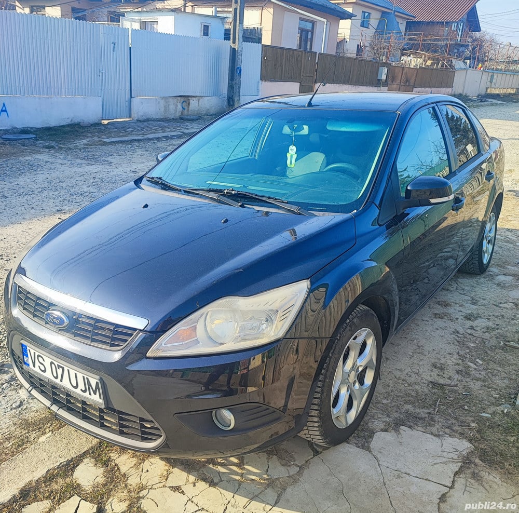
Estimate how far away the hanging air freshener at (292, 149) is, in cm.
319.5
